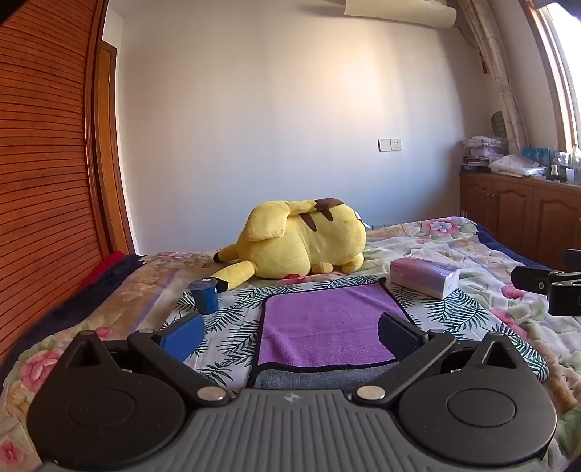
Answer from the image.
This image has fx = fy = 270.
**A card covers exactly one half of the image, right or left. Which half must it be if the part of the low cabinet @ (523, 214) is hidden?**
Right

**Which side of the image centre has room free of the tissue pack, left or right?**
Left

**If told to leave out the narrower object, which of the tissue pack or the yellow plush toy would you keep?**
The yellow plush toy

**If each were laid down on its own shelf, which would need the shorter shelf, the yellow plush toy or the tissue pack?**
The tissue pack

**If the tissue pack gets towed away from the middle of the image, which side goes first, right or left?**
Right

